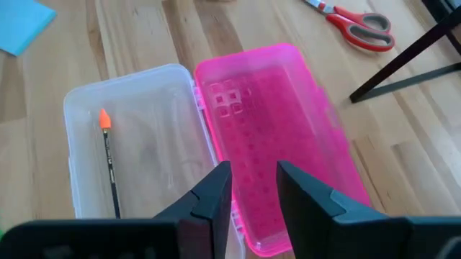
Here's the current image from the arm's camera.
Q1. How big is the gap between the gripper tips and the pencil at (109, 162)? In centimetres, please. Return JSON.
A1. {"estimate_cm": 20.9}

